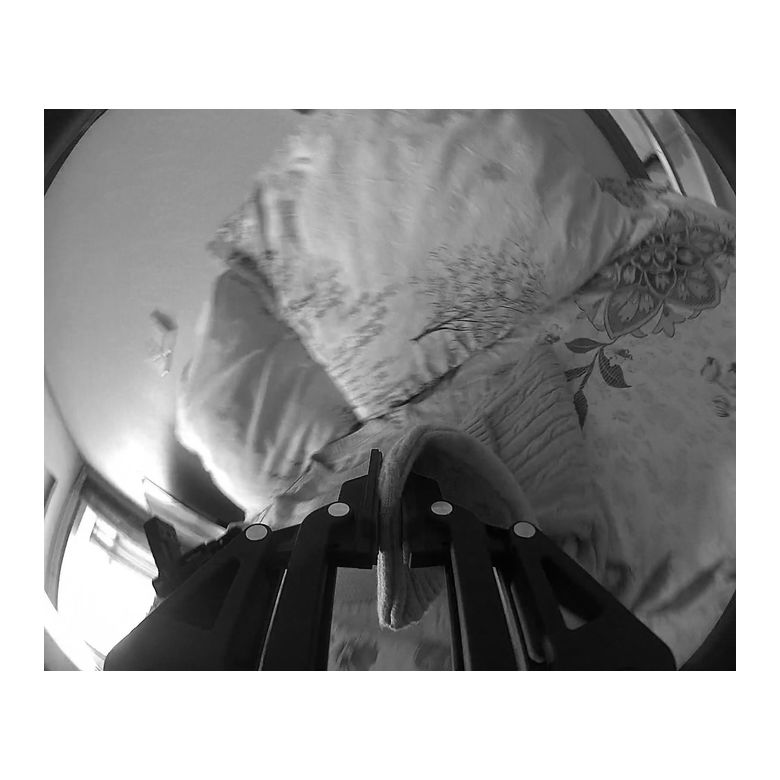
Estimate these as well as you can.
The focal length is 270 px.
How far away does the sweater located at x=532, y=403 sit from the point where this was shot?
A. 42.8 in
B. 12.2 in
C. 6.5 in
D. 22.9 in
C. 6.5 in
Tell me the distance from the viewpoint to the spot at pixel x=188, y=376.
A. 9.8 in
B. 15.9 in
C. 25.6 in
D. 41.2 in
B. 15.9 in
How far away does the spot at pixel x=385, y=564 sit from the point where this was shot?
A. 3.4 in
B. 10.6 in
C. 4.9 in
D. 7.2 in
A. 3.4 in
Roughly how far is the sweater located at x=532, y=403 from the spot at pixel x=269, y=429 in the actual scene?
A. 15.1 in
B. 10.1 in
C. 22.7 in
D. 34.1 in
A. 15.1 in
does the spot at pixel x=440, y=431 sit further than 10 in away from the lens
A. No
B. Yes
A. No
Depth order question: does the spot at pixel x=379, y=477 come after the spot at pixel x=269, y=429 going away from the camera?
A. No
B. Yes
A. No
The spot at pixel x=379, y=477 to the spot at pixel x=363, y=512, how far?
0.8 in
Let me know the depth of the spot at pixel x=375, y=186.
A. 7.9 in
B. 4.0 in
A. 7.9 in
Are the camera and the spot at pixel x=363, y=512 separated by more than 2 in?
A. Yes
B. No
A. Yes
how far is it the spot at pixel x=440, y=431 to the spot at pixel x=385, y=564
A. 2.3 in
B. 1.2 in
A. 2.3 in
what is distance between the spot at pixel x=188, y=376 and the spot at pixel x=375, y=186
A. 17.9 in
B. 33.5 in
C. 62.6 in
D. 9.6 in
A. 17.9 in
